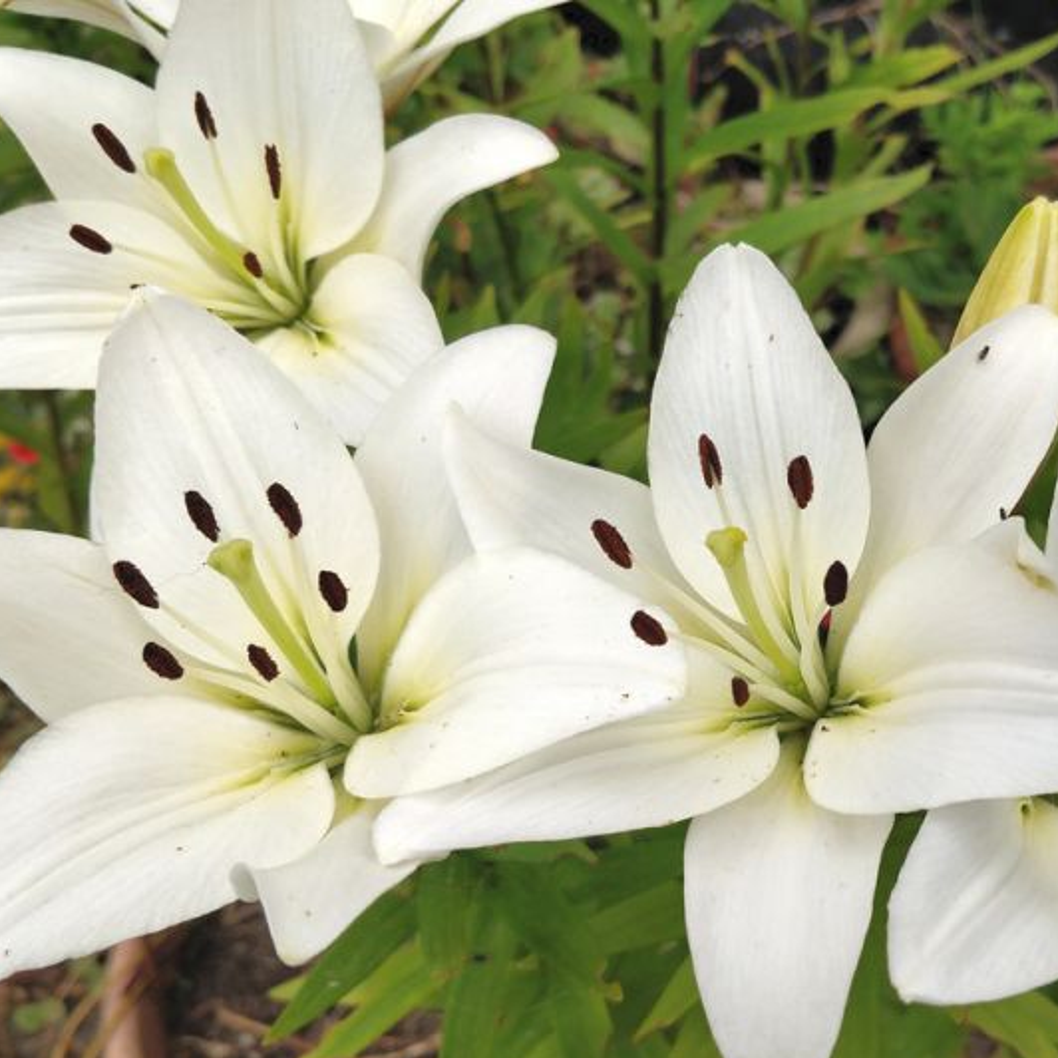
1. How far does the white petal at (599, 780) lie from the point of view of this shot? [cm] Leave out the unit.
38.2
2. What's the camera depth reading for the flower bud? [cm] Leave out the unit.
42.5
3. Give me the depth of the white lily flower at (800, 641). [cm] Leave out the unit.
41.6
